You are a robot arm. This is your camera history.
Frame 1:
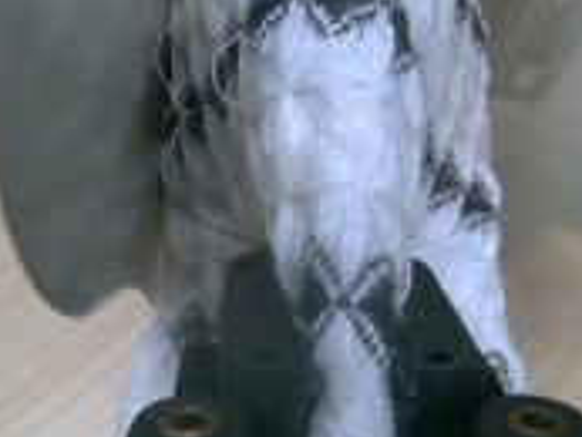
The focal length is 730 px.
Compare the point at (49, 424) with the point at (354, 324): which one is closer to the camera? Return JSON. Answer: {"result": "point at (354, 324)"}
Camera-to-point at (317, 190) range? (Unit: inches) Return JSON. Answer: {"result_in": 3.3}
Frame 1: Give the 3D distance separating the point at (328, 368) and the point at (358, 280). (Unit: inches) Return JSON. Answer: {"result_in": 0.4}
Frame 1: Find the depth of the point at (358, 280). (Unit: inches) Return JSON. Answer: {"result_in": 3.3}
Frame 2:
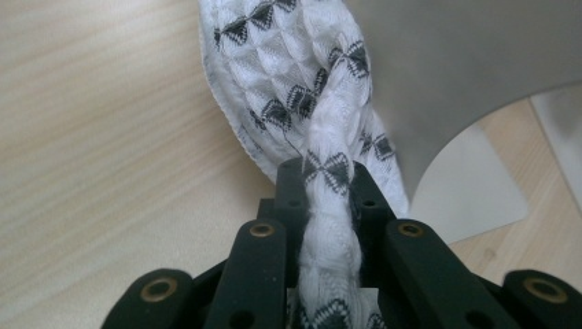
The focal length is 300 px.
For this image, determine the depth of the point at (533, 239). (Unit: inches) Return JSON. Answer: {"result_in": 6.0}
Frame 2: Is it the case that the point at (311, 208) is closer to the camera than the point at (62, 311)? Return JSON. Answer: {"result": true}
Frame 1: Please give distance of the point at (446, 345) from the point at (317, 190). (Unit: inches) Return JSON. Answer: {"result_in": 0.9}
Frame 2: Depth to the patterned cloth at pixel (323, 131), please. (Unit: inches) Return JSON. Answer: {"result_in": 3.4}
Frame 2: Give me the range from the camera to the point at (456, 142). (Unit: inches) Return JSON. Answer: {"result_in": 6.8}
